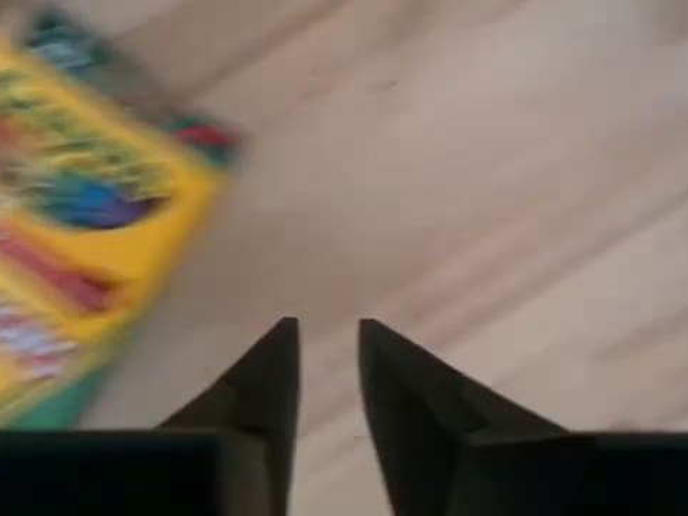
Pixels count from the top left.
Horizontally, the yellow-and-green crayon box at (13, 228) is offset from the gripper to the left.
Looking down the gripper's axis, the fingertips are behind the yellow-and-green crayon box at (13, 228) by 4.3 cm.
